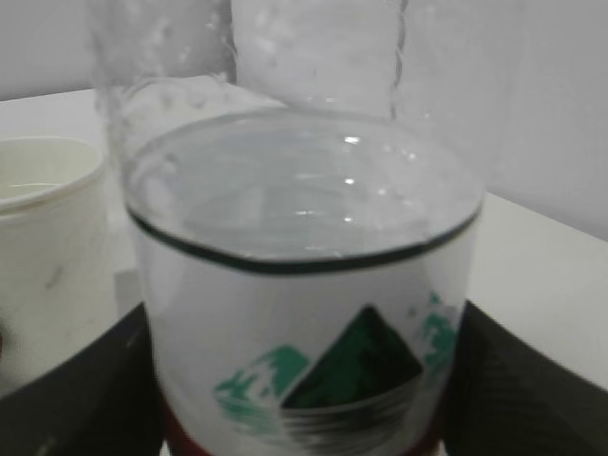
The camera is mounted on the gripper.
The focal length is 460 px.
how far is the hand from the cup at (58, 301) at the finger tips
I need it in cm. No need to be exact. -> about 14 centimetres
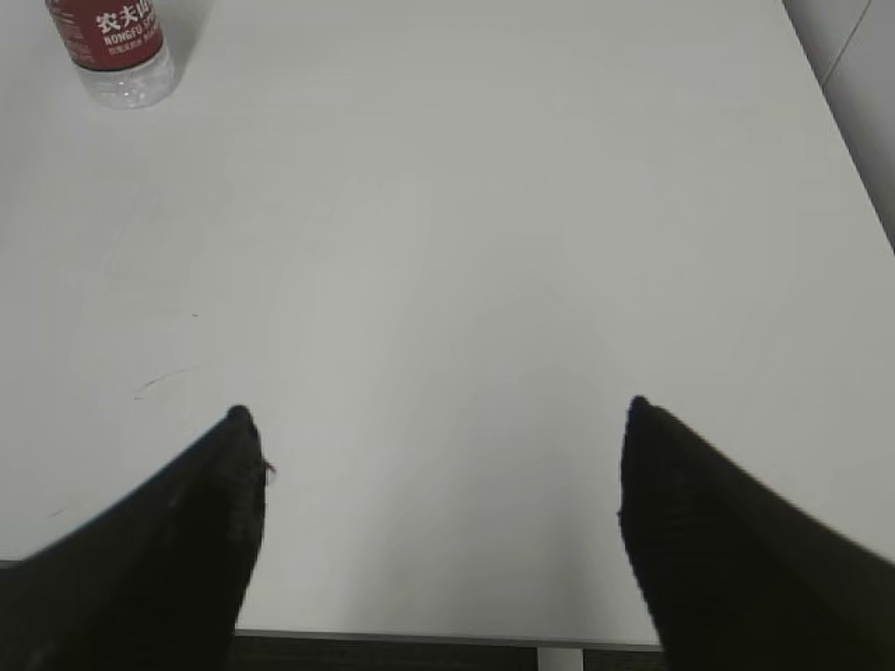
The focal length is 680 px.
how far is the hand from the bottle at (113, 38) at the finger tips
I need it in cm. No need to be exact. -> about 43 centimetres
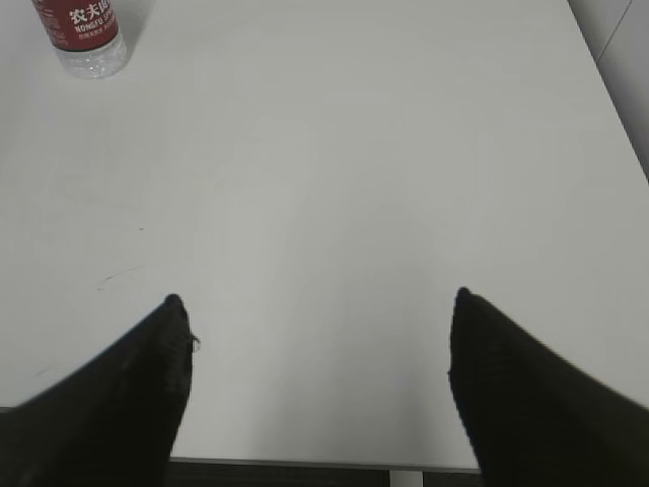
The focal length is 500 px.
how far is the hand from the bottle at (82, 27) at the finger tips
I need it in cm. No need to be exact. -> about 43 centimetres
